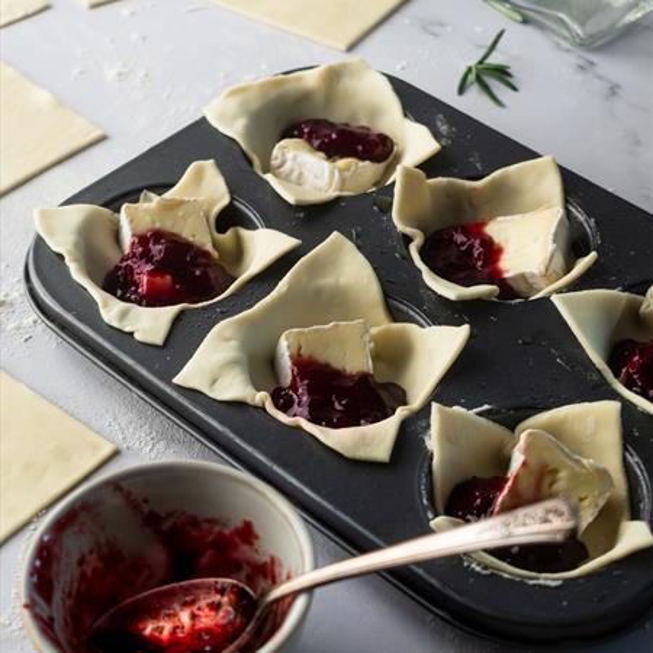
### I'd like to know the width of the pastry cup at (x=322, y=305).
9.6 cm

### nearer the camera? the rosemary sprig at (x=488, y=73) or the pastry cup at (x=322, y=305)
the pastry cup

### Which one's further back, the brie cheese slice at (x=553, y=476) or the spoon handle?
the brie cheese slice

